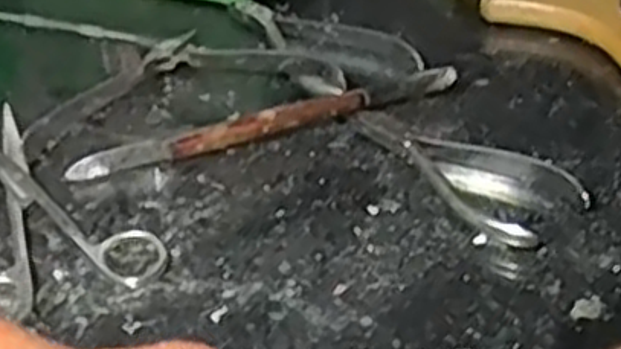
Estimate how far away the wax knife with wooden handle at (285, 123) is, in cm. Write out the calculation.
Endpoints: (65, 174), (456, 76)
Physical size ≈ 17.7 cm
Size in the image = √((456 - 65)² + (174 - 76)²) = 403 px
Focal length ≈ 990 px
Distance = focal length · physical size / size in the image = 990 · 17.7 / 403 = 43.5 cm
